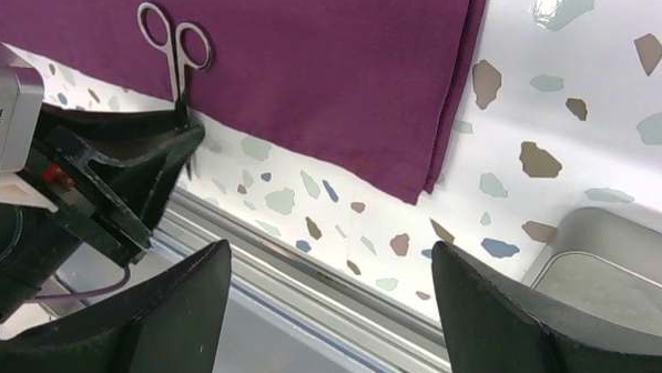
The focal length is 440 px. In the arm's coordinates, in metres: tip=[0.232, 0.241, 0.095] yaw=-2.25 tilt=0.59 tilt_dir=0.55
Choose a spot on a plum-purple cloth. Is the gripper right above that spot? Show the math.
Plum-purple cloth: pixel (342, 28)
Spot straight below the gripper: (427, 142)
Offset right in the image ≈ -0.047 m
Offset up in the image ≈ 0.044 m
Image right, in the arm's axes = (cos(yaw), sin(yaw)) = (cos(-2.25), sin(-2.25)) = (-0.628, -0.778)
Image up, in the arm's axes = (-sin(yaw), cos(yaw)) = (0.778, -0.628)
Move = offset right × image right + offset up × image up = -0.047 × (-0.628, -0.778) + 0.044 × (0.778, -0.628) = (0.064, 0.009) m
Target = tip + move = (0.232, 0.241) + (0.064, 0.009) = (0.296, 0.250) m
Length of the move = √(0.064² + 0.009²) = 0.065 m
Lined up (within 0.02 m)? 0.065 ≥ 0.02, so no
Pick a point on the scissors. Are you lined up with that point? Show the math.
Scissors: pixel (172, 48)
Spot straight below the gripper: (427, 142)
Offset right in the image ≈ -0.165 m
Offset up in the image ≈ 0.013 m
Image right, in the arm's axes = (cos(yaw), sin(yaw)) = (cos(-2.25), sin(-2.25)) = (-0.628, -0.778)
Image up, in the arm's axes = (-sin(yaw), cos(yaw)) = (0.778, -0.628)
Move = offset right × image right + offset up × image up = -0.165 × (-0.628, -0.778) + 0.013 × (0.778, -0.628) = (0.114, 0.120) m
Target = tip + move = (0.232, 0.241) + (0.114, 0.120) = (0.346, 0.361) m
Length of the move = √(0.114² + 0.120²) = 0.166 m
Lined up (within 0.02 m)? 0.166 ≥ 0.02, so no
